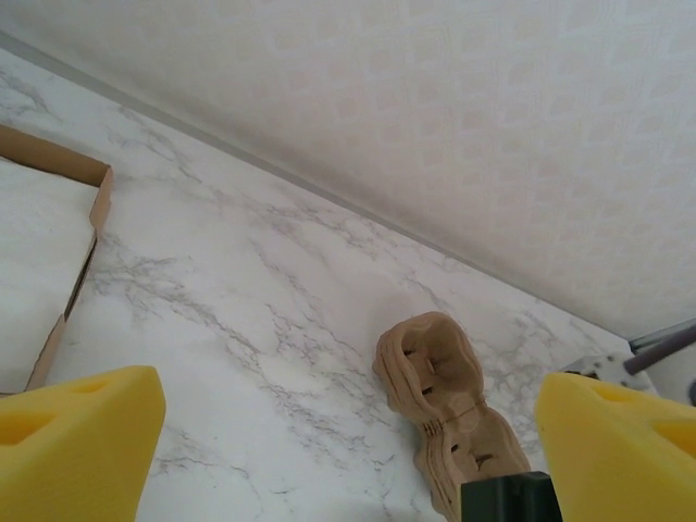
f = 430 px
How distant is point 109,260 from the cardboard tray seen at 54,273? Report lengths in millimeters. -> Somewhere around 55 mm.
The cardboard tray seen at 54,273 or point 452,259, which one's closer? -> The cardboard tray seen at 54,273, I think.
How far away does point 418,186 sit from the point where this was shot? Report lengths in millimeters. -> Approximately 585 mm.
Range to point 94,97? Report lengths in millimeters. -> Somewhere near 476 mm.
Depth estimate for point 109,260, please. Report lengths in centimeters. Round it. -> 40 cm, roughly.
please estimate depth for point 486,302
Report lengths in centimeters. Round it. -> It's roughly 65 cm from the lens.
